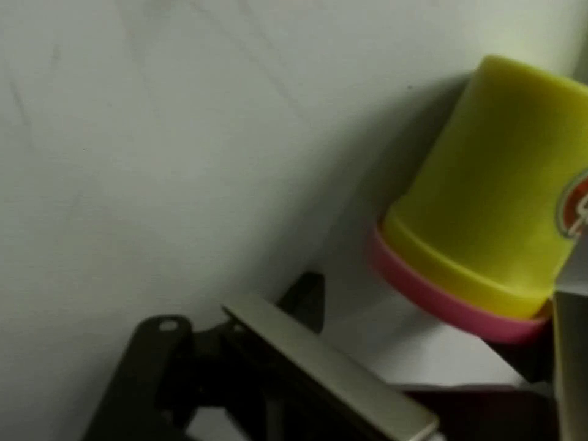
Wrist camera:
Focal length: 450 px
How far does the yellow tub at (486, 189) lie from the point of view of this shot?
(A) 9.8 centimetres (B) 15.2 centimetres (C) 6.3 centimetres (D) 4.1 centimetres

A

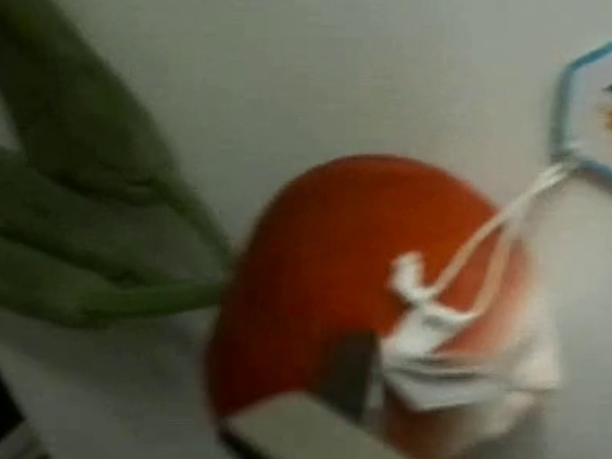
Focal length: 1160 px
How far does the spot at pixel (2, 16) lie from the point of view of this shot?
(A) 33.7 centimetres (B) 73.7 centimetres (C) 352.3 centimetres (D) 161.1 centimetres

A

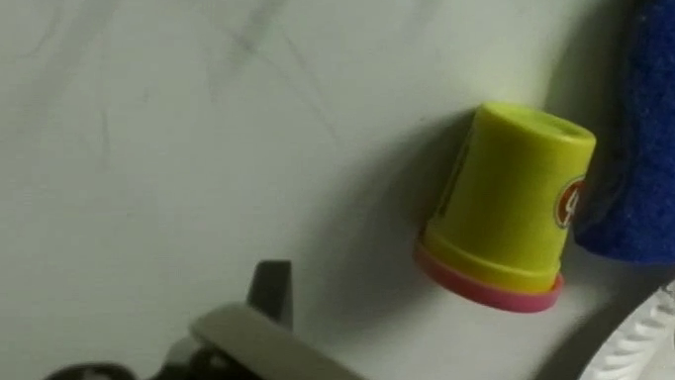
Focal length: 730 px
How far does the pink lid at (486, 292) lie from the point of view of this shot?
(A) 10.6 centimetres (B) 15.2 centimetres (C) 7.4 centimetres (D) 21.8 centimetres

D

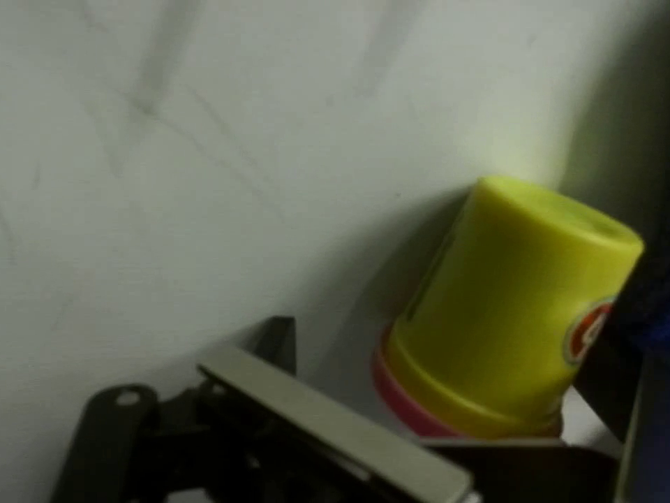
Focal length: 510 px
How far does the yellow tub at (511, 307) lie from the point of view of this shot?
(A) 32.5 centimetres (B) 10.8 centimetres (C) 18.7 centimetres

B

